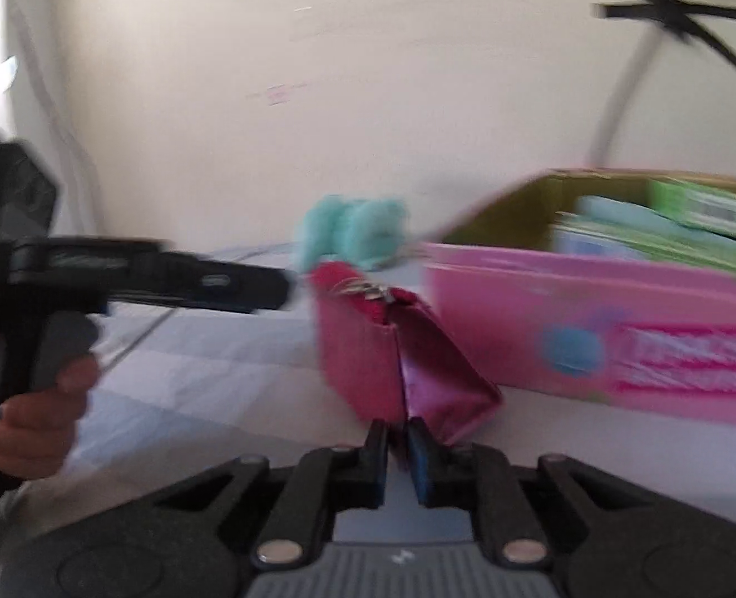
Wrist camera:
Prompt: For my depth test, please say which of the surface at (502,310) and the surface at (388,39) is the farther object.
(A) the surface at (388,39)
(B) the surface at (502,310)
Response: (A) the surface at (388,39)

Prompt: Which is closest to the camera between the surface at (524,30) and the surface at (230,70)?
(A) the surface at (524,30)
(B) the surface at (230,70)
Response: (A) the surface at (524,30)

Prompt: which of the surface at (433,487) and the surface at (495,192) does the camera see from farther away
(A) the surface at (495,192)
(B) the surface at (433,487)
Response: (A) the surface at (495,192)

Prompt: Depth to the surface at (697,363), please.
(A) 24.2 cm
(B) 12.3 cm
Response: (B) 12.3 cm

